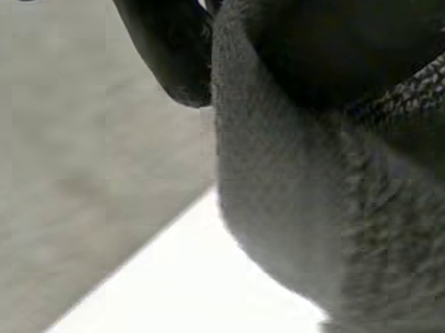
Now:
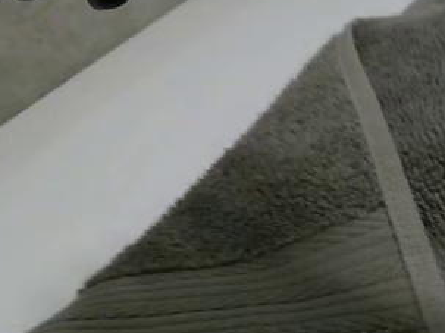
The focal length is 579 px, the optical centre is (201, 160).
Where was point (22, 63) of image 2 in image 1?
[139, 200]
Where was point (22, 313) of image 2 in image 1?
out of view
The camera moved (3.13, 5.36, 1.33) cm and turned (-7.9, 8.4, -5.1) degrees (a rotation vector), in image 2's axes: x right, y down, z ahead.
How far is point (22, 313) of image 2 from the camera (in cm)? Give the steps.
Match in image 1: out of view, so can't triangulate
Depth ~ 29.2 cm
